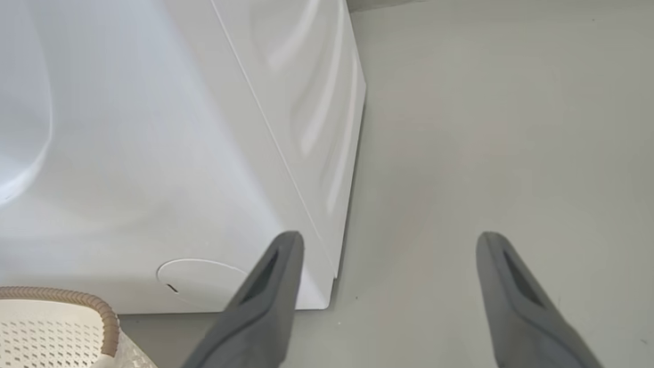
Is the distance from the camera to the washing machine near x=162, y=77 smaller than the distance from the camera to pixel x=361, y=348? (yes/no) Yes
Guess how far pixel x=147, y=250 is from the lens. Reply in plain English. In camera coordinates, pixel x=147, y=250 has a depth of 39.4 cm.
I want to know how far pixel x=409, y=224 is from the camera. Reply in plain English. Pixel x=409, y=224 is at a depth of 51.4 cm.
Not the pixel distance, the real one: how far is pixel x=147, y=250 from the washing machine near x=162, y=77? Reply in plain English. Taking depth into account, pixel x=147, y=250 and the washing machine near x=162, y=77 are 19.5 cm apart.
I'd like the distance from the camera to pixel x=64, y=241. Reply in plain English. The scene depth at pixel x=64, y=241 is 40.3 cm.
